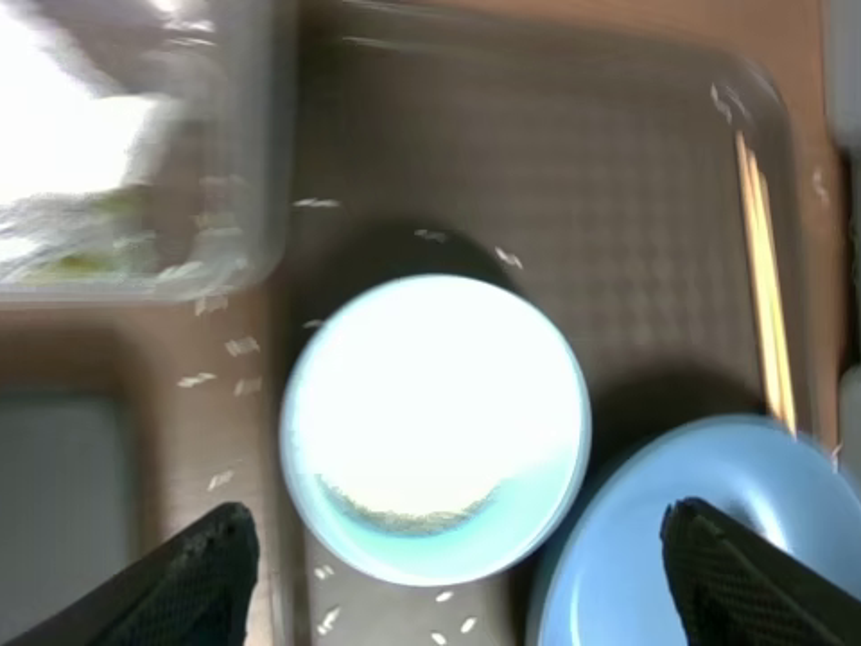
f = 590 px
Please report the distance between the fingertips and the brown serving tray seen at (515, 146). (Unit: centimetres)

About 23.6 cm.

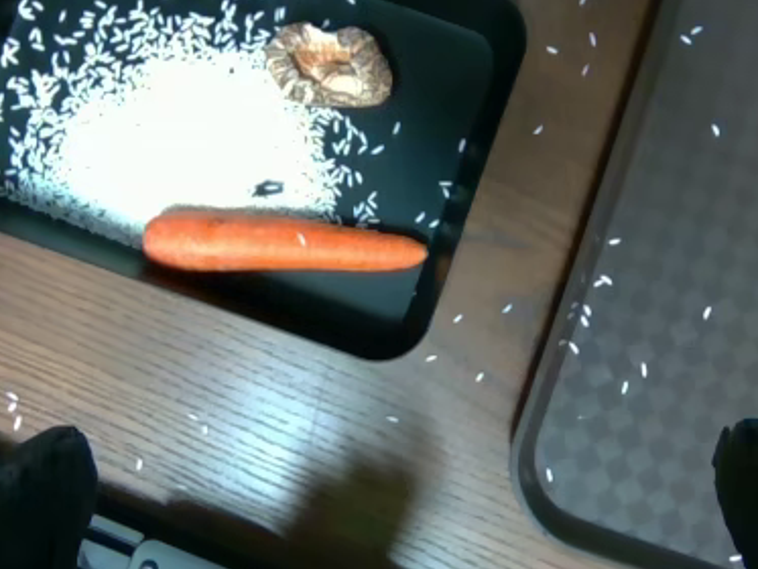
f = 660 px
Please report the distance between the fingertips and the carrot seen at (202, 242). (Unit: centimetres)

About 24.6 cm.

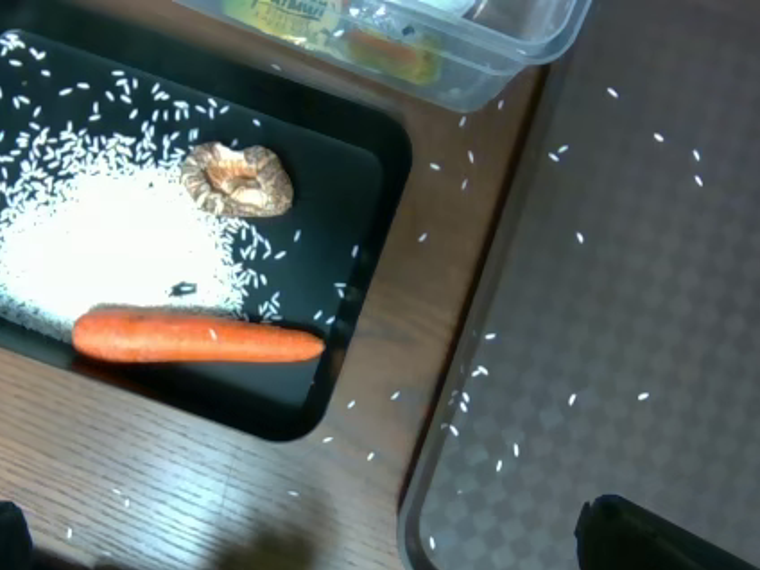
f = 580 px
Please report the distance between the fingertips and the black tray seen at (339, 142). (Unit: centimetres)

About 29.2 cm.

